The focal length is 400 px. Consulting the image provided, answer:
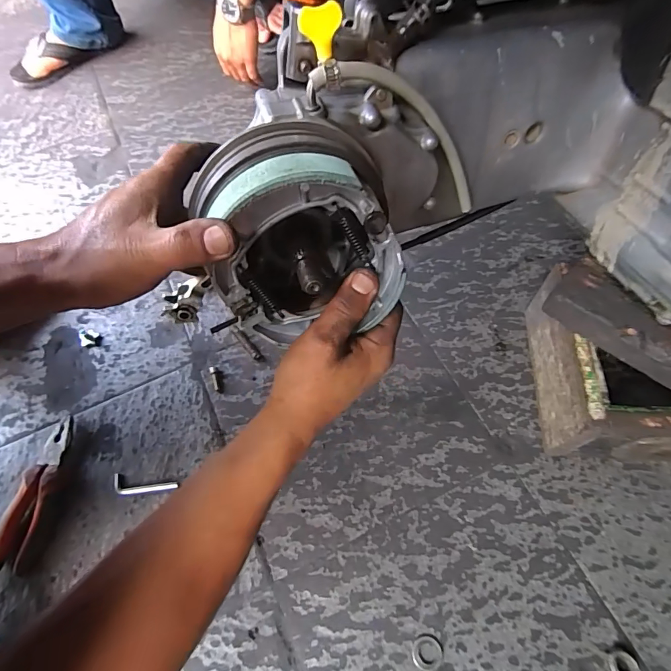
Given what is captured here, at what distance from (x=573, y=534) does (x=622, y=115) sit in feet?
1.331

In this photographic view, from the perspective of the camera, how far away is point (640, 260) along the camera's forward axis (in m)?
0.337

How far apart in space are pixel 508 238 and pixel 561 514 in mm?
395

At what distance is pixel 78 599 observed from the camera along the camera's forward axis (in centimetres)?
23.0

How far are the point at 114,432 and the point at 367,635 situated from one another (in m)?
0.385

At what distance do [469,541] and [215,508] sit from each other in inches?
12.23

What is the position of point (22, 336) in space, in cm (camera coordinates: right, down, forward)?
(-45.9, 0.2, 59.8)

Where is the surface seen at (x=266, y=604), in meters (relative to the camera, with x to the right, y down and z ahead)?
(-0.072, 0.284, 0.416)

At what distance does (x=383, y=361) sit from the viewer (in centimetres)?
28.8

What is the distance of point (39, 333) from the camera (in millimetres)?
600

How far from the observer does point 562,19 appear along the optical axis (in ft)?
1.002

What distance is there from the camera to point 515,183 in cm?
38.0

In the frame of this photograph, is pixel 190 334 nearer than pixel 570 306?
No

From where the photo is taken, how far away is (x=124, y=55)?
0.953 metres

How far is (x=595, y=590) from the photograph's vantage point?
403mm

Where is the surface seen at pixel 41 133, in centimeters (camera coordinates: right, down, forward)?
(-59.4, -40.8, 84.1)

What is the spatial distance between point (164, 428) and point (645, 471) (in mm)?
579

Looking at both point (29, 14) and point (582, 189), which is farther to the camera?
point (29, 14)

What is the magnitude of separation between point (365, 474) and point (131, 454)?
293 millimetres

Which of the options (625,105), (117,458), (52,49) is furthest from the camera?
(52,49)

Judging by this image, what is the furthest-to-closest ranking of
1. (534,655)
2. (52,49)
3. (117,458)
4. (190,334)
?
(52,49)
(190,334)
(117,458)
(534,655)

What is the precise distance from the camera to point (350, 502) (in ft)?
1.509
